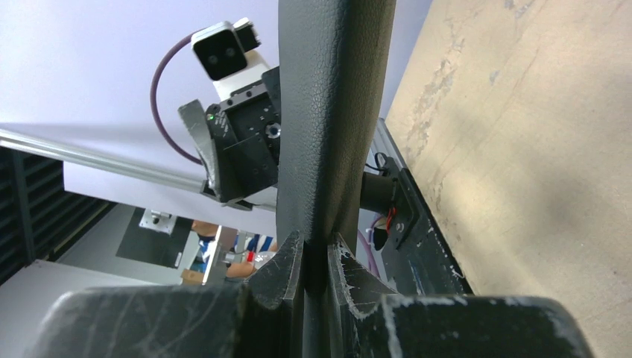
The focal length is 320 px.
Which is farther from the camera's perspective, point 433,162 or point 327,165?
point 433,162

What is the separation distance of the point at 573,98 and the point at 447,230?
0.614ft

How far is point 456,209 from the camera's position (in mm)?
378

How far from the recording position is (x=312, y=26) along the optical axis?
10.3cm

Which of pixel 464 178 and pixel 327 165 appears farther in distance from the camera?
pixel 464 178

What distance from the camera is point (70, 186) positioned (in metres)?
1.11

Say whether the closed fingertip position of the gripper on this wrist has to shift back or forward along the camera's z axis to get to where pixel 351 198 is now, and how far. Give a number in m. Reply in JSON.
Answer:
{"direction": "back", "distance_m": 0.019}

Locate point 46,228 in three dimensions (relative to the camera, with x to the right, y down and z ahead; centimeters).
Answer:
(-269.3, 44.0, 312.2)

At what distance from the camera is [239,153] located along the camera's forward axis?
0.983 feet

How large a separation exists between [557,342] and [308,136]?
9.7cm

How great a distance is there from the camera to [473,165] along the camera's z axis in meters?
0.37

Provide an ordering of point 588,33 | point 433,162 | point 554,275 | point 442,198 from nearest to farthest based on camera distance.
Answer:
1. point 554,275
2. point 588,33
3. point 442,198
4. point 433,162

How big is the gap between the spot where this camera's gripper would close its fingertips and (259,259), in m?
0.94

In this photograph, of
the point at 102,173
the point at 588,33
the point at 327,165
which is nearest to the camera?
the point at 327,165

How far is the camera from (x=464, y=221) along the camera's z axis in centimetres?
35.6

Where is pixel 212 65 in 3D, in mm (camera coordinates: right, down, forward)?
(-106, -113, 309)

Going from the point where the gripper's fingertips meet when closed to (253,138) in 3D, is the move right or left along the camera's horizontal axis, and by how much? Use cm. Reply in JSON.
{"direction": "left", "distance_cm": 6.2}

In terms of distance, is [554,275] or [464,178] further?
[464,178]

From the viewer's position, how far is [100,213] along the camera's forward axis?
3.90 meters

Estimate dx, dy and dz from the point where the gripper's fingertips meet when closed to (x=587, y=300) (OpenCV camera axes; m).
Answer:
(0.173, 0.050, 0.058)

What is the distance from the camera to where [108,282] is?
10.372ft

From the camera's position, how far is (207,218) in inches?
45.56

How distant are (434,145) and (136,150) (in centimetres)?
74.2

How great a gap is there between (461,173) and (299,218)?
30.6 centimetres

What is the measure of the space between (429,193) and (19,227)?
361.8 cm

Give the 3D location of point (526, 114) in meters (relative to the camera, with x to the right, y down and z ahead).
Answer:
(0.192, -0.065, 0.301)

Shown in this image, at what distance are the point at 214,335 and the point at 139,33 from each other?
82.0cm
